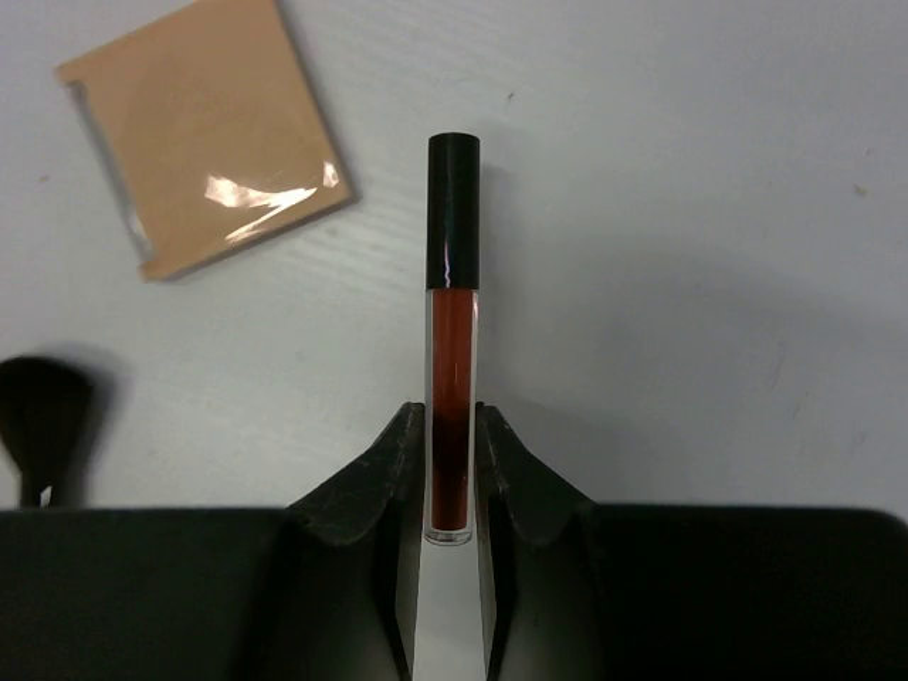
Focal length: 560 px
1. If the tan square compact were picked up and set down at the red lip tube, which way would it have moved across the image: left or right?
right
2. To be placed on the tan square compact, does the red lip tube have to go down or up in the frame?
up
